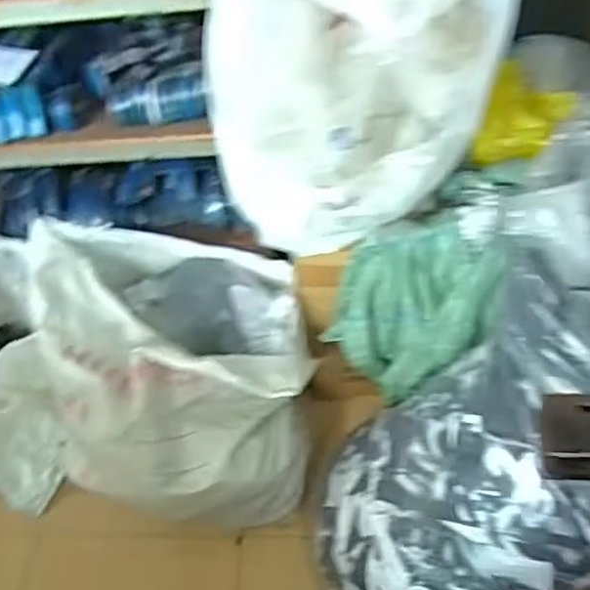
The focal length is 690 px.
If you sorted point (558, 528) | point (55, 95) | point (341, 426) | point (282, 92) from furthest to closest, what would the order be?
point (341, 426) → point (55, 95) → point (282, 92) → point (558, 528)

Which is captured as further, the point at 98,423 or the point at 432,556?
the point at 98,423

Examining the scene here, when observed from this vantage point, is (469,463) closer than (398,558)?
Yes

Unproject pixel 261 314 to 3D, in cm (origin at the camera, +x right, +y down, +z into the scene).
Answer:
(-7.2, 4.3, 146.6)

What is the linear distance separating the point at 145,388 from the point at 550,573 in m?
0.830

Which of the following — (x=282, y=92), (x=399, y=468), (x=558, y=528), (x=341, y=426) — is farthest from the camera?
(x=341, y=426)

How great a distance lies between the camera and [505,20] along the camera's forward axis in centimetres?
111.5

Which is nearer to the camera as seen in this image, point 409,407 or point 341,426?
point 409,407

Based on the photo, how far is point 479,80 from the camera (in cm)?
114.2

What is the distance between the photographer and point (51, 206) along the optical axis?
1654 mm

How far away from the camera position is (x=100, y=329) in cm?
150.6

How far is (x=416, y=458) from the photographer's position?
121.7cm

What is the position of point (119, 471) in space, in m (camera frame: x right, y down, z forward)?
(-0.378, 0.381, 1.451)

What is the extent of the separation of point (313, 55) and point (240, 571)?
110.6cm

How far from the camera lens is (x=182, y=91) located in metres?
1.388

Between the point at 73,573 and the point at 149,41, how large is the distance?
3.972 feet

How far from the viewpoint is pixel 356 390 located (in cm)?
176.4

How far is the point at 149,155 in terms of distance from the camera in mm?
1543

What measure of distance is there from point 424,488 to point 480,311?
0.383 metres

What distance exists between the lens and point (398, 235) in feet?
4.282

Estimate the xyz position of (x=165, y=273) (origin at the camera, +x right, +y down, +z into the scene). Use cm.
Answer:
(-30.6, -4.6, 163.6)

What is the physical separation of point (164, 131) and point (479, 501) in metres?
0.982
